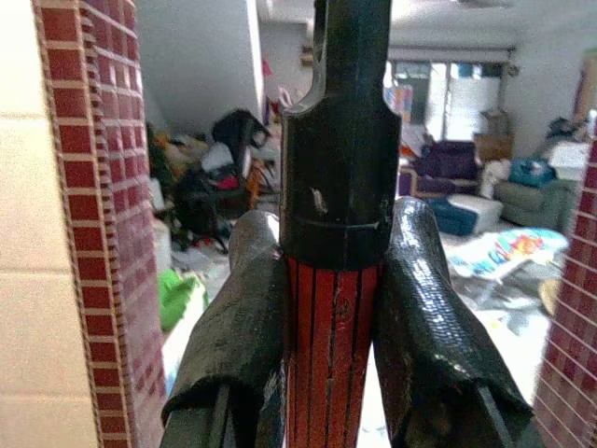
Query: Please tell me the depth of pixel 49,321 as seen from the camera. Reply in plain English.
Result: About 63.1 centimeters.
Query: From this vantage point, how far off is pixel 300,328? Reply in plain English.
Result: 7.9 centimeters, roughly.
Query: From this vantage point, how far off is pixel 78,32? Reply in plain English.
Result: Roughly 49.0 centimeters from the viewpoint.
